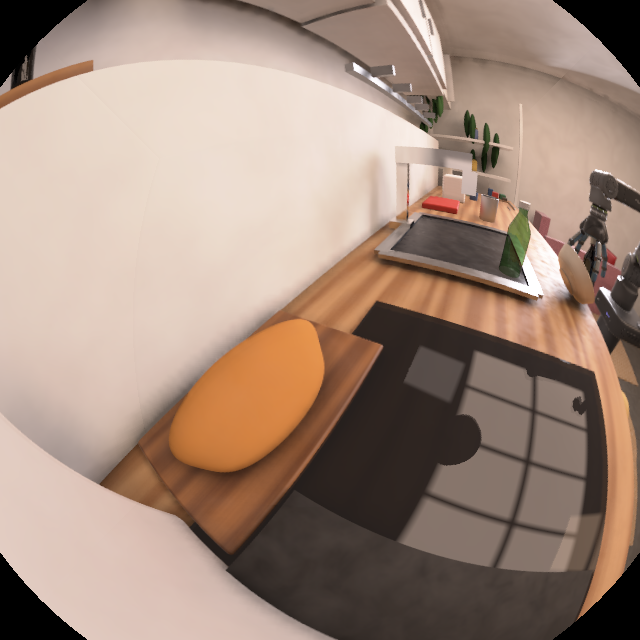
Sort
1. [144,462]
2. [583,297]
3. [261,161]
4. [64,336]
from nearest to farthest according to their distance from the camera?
[64,336] < [144,462] < [261,161] < [583,297]

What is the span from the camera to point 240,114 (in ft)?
0.83

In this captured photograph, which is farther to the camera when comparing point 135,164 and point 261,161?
point 261,161

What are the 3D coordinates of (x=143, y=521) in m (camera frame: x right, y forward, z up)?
(-0.147, 0.107, -0.168)

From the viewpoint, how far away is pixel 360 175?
609 millimetres

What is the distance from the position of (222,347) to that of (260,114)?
40.3 centimetres

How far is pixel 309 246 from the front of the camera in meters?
0.51

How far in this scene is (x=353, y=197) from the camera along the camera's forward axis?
0.61 m

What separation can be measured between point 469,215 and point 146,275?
1384mm

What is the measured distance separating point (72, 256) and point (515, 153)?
3.53 metres

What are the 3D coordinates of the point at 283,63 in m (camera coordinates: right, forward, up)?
(-0.129, 0.481, 0.906)

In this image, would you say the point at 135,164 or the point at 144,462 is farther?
the point at 144,462

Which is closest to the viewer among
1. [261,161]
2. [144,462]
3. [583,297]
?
[144,462]

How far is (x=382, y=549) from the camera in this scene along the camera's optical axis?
0.457ft

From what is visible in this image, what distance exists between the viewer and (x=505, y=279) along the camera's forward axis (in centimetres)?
46.5

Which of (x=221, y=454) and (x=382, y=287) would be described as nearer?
(x=221, y=454)

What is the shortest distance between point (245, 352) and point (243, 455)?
117 mm

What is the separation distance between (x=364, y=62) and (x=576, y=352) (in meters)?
1.59

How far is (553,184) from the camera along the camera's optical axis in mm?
1518

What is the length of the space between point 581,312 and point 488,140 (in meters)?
2.33

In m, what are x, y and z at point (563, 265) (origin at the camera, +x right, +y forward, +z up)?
(0.667, 0.395, 0.149)

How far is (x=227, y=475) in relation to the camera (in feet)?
0.73

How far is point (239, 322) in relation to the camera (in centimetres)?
40.2
